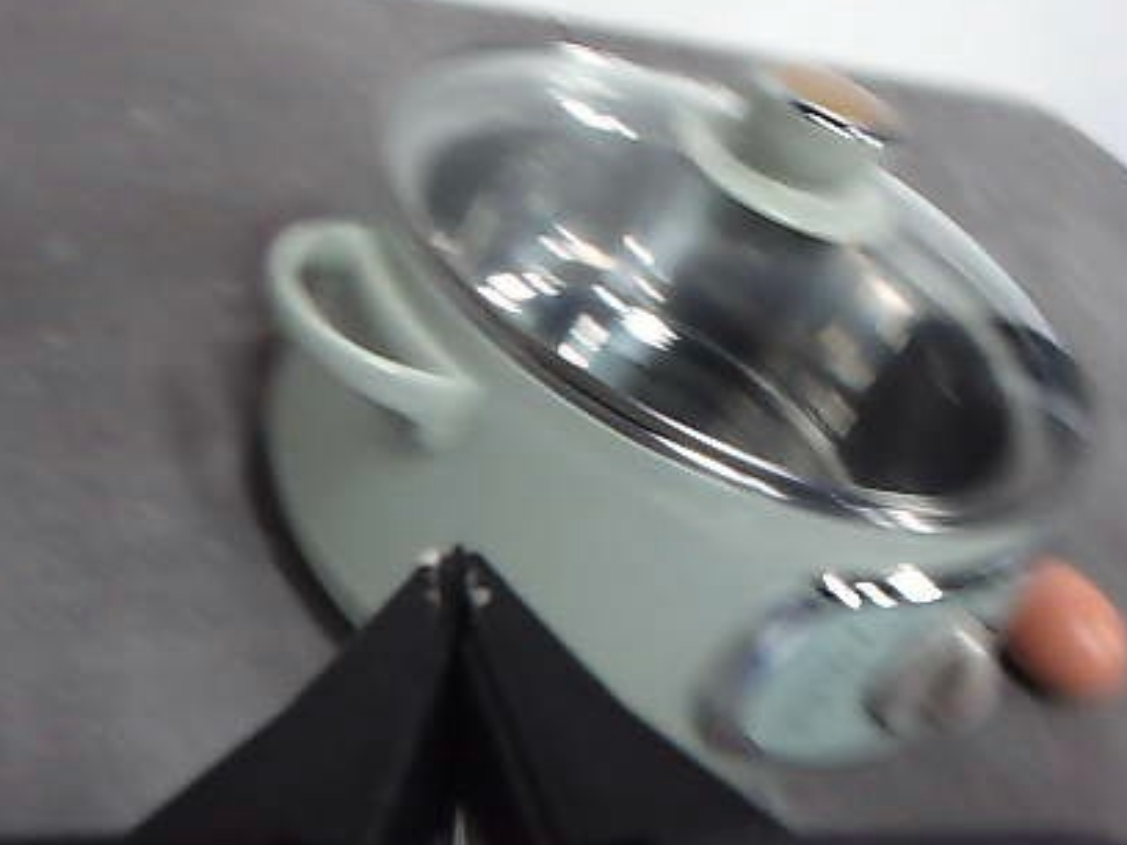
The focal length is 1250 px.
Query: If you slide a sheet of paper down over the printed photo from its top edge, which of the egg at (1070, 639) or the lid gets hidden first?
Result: The lid
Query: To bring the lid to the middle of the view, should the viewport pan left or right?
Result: Right
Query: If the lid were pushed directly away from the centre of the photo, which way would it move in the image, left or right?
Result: Right
